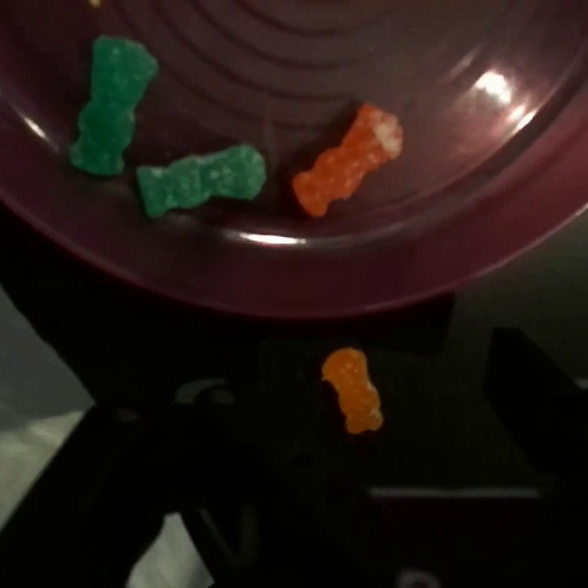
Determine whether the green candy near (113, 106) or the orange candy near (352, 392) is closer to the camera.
green candy
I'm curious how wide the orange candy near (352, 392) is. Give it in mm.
12
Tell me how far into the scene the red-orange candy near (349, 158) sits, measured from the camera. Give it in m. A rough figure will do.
0.14
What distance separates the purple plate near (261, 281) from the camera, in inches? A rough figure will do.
6
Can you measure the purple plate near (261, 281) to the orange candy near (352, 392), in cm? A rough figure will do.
5
